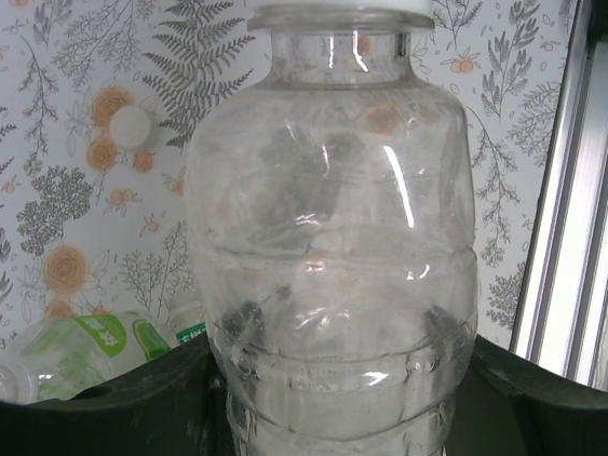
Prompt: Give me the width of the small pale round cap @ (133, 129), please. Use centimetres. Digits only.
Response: 3.8

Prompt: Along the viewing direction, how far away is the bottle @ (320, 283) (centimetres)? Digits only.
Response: 6.4

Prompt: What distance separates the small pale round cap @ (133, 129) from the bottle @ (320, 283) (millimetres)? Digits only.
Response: 361

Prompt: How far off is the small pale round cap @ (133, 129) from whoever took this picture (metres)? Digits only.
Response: 0.359

